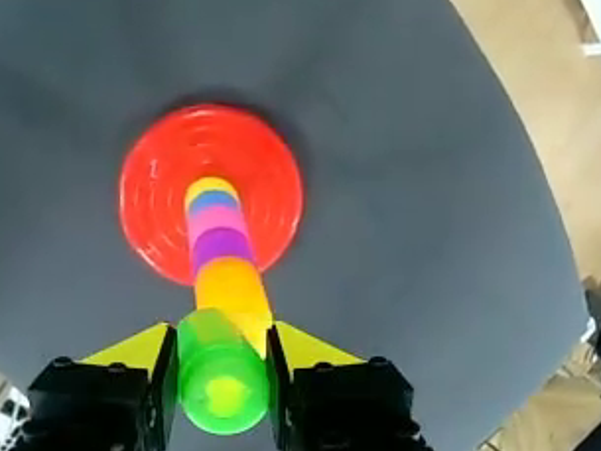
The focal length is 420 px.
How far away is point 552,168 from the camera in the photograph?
4.704 feet

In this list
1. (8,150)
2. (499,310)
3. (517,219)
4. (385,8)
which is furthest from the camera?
(499,310)

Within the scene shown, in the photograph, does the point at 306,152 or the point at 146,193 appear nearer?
the point at 146,193

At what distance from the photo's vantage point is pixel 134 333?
405 millimetres

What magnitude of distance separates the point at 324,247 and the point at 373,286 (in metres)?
0.08

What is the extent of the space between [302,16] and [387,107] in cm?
12.4

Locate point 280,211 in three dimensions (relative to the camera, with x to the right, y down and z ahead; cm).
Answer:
(-1.8, -1.3, 38.6)

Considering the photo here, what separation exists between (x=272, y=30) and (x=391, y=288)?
302 millimetres

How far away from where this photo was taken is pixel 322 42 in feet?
1.22

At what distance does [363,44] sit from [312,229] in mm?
192

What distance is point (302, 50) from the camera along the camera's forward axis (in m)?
0.37

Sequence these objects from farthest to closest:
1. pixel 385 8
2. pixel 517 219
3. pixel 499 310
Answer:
pixel 499 310 → pixel 517 219 → pixel 385 8

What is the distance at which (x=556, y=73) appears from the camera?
1.30 meters

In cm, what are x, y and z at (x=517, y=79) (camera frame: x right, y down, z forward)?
(79.2, -48.5, 127.9)

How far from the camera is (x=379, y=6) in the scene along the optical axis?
0.38m

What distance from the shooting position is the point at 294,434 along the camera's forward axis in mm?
81

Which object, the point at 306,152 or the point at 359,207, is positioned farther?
the point at 359,207

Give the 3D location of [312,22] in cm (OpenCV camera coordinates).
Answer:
(1.6, -19.2, 36.4)

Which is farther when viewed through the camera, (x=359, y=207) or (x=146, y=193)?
(x=359, y=207)

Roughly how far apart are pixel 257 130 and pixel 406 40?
0.614ft

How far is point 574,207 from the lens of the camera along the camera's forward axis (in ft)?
5.03

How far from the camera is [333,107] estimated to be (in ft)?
1.29

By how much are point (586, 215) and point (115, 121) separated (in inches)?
75.38
